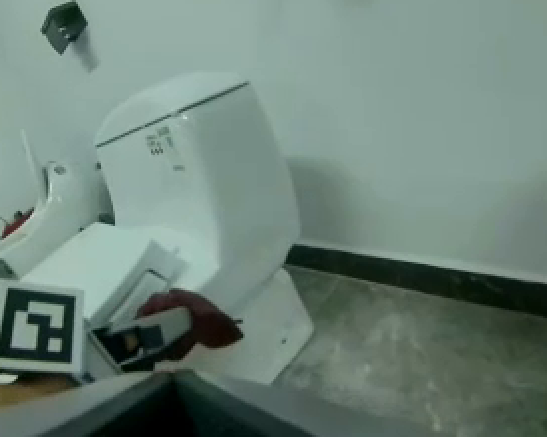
distance from the surface at [372, 384] to the surface at [66, 149]? A rough figure will do.
=> 77in
Need the closer of the surface at [372, 384] and the surface at [307, 201] to the camera.
=> the surface at [372, 384]
Estimate how far from the lens the surface at [96, 42] is. A rough figure will do.
=> 33in
Tell me the distance from the viewpoint to the surface at [191, 185]. A rough figure will do.
=> 17in
Roughly how far is the surface at [96, 42] from the surface at [297, 340] in the actual scene? A rough figure will do.
=> 45in
dist the surface at [307, 201] to the surface at [450, 294]? A rough figure will do.
=> 17in
Quick one: depth of the surface at [66, 149]? A rough figure will do.
=> 62in
distance camera the surface at [297, 340]
A rough figure will do.
=> 29in
